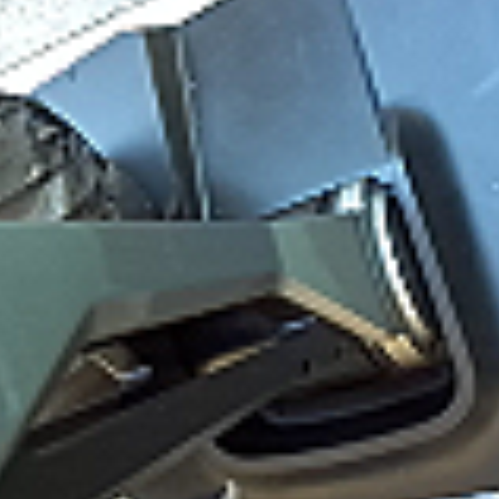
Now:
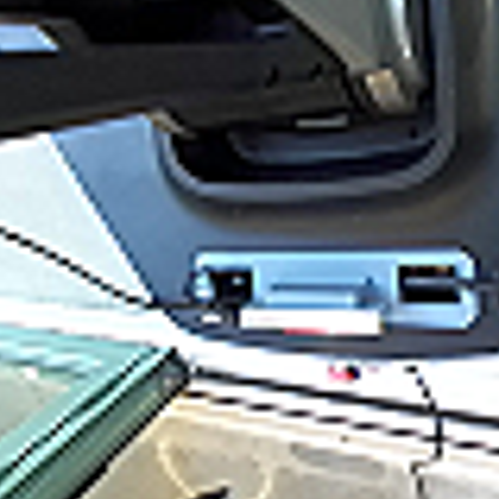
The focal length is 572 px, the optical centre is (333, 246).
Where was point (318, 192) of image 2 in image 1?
[356, 453]
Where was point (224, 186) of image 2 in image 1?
[262, 460]
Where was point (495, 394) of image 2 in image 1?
out of view
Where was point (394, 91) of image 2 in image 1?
[409, 348]
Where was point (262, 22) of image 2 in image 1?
[285, 319]
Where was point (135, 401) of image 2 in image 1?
out of view
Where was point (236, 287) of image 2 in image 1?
out of view
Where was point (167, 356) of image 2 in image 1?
out of view
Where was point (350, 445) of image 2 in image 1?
out of view
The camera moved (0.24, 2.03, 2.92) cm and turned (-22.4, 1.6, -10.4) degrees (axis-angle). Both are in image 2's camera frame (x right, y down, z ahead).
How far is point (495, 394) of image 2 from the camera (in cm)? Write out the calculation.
Same point in image 1: out of view, so can't triangulate
Depth by eye ≈ 77.9 cm
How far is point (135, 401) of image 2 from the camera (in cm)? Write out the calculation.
Same point in image 1: out of view, so can't triangulate
Depth by eye ≈ 98.6 cm
